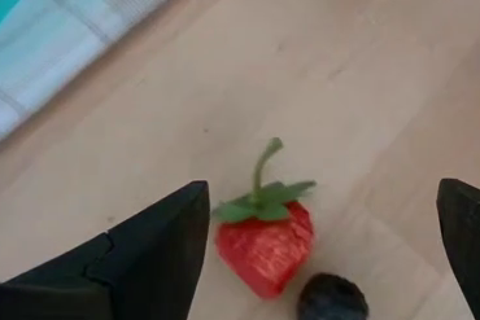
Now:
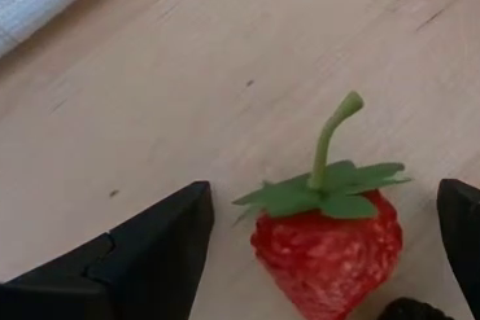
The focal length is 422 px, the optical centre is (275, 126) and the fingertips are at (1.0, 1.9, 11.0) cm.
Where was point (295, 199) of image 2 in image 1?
[240, 211]
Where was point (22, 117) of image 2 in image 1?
[38, 169]
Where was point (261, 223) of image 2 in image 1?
[220, 229]
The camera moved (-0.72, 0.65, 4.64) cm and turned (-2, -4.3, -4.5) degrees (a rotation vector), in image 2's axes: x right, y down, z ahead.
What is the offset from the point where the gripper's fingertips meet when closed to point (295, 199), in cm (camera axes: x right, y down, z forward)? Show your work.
Match in image 1: (240, 211)
Lens distortion: small
Without the rotation = (240, 211) rotated by (2, 4.3, 4.5) degrees = (266, 194)
Parallax in x = 266 - 295 = -29 px
Pixels from centre = 266 - 275 = -9 px
Depth = (focal length · move right - pixels from centre · move ahead) / parallax = (422 · (-0.72) - (-9) · 4.64) / (-29) = (-303.84 - (-41.76)) / (-29) = -262.08 / (-29) = 9.0 cm
Right of the camera = (x - centre x) · depth / focal length = (295 - 275) · 9.0 / 422 = 0.4 cm
Down from the camera = (y - centre y) · depth / focal length = (199 - 126) · 9.0 / 422 = 1.6 cm
Offset = (right, down, depth) - fingertips = (0.4, 1.6, 9.0) - (1.0, 1.9, 11.0) = (-0.6, -0.3, -2.0) cm
Would closing now pinch that exact spot? yes
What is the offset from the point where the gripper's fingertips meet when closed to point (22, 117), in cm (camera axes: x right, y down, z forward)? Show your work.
Match in image 1: (38, 169)
Lens distortion: small
Without the rotation = (38, 169) rotated by (2, 4.3, 4.5) degrees = (77, 136)
Parallax in x = 77 - 22 = 55 px
Pixels from centre = 77 - 275 = -198 px
Depth = (focal length · move right - pixels from centre · move ahead) / parallax = (422 · (-0.72) - (-198) · 4.64) / 55 = (-303.84 - (-918.72)) / 55 = 614.88 / 55 = 11.2 cm
Right of the camera = (x - centre x) · depth / focal length = (22 - 275) · 11.2 / 422 = -6.7 cm
Down from the camera = (y - centre y) · depth / focal length = (117 - 126) · 11.2 / 422 = -0.2 cm
Offset = (right, down, depth) - fingertips = (-6.7, -0.2, 11.2) - (1.0, 1.9, 11.0) = (-7.7, -2.1, 0.2) cm
Would closing now pinch that exact spot? no
